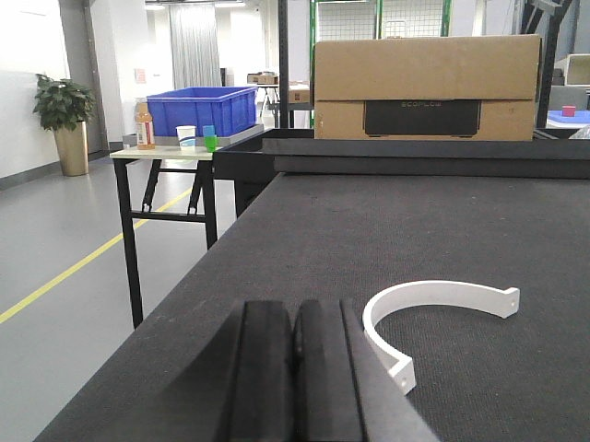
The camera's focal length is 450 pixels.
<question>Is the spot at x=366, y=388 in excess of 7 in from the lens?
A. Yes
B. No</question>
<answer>B</answer>
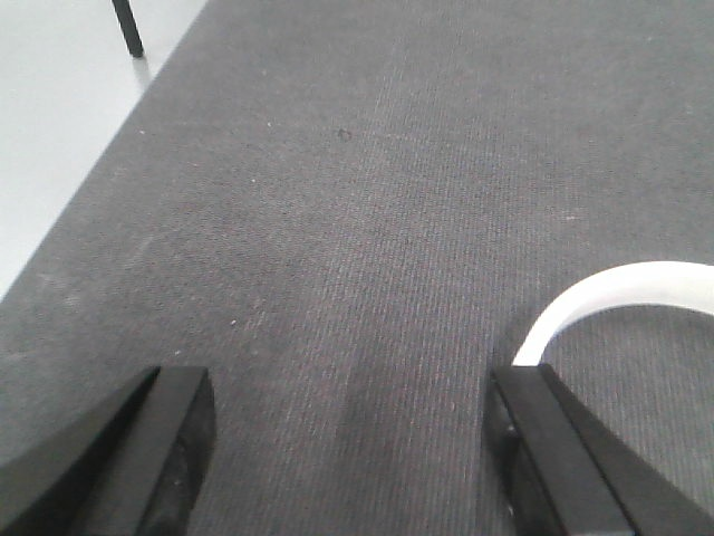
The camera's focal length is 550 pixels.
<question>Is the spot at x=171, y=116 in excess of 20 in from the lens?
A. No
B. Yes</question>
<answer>A</answer>
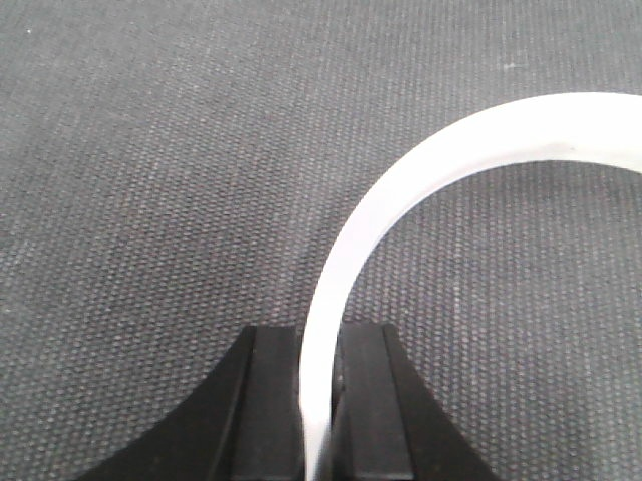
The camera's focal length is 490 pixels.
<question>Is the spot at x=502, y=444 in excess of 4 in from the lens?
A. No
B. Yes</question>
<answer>B</answer>
